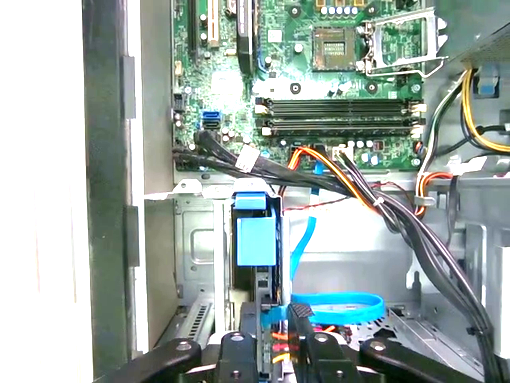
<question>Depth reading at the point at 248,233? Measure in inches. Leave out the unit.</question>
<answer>6.8</answer>
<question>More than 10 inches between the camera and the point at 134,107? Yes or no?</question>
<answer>no</answer>
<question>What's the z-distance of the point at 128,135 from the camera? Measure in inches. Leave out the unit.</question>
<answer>6.4</answer>
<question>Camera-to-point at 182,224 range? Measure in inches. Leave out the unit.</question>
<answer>12.9</answer>
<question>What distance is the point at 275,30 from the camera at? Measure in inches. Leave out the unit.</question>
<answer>12.2</answer>
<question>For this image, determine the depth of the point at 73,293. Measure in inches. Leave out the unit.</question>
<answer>13.3</answer>
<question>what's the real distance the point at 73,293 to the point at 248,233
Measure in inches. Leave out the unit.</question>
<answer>10.4</answer>
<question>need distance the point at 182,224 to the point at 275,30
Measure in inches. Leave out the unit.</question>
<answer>8.5</answer>
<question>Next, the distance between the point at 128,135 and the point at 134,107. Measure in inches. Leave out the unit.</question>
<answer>0.6</answer>
